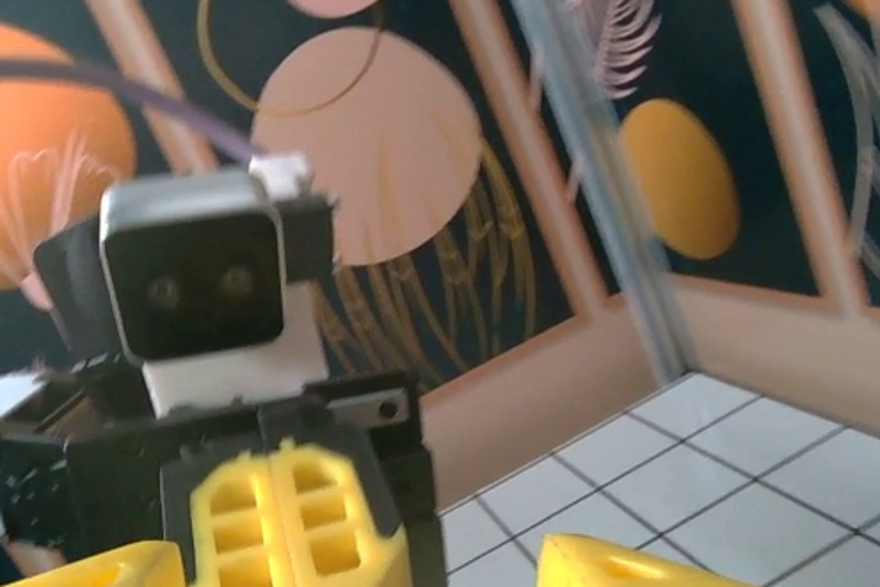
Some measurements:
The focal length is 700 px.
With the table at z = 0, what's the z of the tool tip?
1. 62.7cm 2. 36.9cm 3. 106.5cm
2
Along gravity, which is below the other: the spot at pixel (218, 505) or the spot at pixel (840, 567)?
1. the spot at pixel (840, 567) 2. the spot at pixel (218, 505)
1
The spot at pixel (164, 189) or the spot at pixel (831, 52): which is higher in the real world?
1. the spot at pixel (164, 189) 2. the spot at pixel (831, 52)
1
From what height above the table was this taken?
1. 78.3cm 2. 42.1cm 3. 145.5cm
2
